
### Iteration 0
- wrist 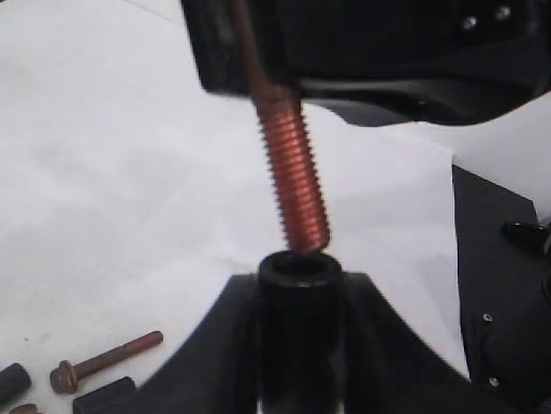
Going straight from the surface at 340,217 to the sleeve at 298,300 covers 416 mm.

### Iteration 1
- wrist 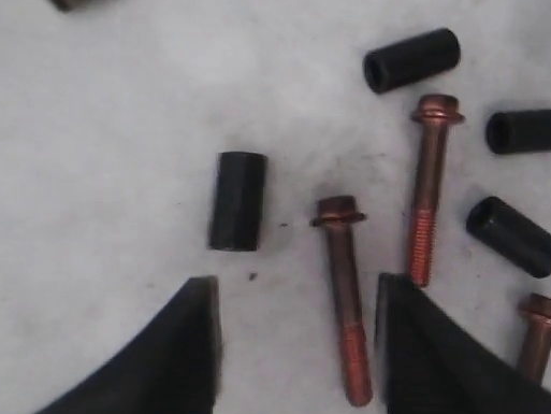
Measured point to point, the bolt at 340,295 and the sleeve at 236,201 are 52 mm apart.
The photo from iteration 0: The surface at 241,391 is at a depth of 90 mm.

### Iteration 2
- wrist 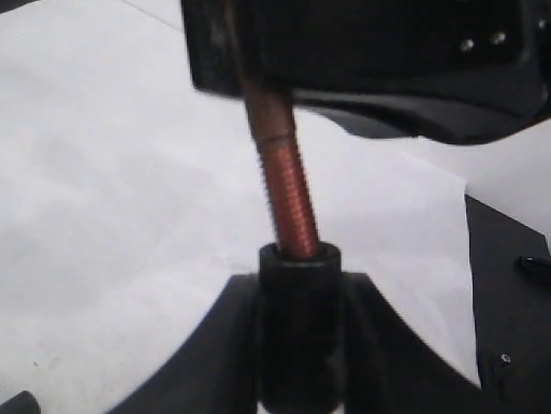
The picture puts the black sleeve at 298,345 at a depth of 104 mm.
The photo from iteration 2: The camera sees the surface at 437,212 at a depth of 597 mm.
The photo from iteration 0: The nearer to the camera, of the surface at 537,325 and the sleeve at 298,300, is the sleeve at 298,300.
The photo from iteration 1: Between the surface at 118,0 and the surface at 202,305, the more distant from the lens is the surface at 118,0.
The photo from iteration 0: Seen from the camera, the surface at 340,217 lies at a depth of 513 mm.
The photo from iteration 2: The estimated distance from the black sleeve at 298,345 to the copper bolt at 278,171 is 33 mm.
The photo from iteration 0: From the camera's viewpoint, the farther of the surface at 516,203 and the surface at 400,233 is the surface at 516,203.
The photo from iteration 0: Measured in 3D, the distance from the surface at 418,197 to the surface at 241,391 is 513 mm.
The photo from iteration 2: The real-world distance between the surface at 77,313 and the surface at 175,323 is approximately 64 mm.
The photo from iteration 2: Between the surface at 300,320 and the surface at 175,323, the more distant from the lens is the surface at 175,323.
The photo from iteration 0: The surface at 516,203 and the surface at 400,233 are 200 mm apart.
